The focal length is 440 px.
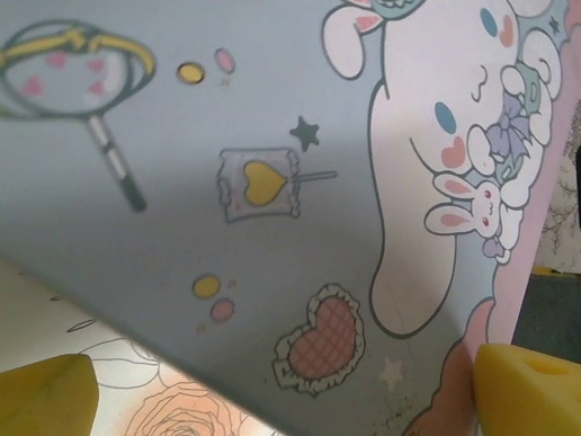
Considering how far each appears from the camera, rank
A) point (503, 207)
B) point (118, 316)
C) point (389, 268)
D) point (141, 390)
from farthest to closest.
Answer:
point (141, 390) > point (503, 207) > point (389, 268) > point (118, 316)

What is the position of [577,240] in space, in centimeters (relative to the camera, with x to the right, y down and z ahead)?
(18.5, 1.5, 28.9)

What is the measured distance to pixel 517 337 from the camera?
140mm

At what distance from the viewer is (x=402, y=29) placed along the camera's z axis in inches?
3.60

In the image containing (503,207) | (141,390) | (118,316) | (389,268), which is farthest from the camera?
(141,390)

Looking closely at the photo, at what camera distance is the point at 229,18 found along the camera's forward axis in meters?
0.071

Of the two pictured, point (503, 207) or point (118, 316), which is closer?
point (118, 316)

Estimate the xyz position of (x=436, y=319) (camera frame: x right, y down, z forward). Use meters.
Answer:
(0.030, 0.021, 0.092)

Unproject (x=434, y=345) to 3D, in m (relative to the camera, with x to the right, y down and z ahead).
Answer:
(0.029, 0.026, 0.092)

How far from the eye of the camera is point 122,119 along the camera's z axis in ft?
0.203

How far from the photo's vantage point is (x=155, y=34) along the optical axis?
0.212 ft

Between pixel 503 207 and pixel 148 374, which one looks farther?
pixel 148 374

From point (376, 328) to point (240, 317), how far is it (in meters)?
0.028

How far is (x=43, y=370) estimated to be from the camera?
8.1 centimetres

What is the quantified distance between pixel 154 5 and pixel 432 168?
62 mm

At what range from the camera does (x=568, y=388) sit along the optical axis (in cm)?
7.4

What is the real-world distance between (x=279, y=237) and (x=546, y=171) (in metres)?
0.086

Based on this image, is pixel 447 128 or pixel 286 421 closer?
pixel 286 421

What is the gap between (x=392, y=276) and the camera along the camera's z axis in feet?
0.283

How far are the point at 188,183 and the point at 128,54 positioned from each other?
2.1cm

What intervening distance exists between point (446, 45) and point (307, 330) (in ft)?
0.230

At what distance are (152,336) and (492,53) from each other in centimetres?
10.2

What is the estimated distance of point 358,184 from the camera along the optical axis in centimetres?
8.3
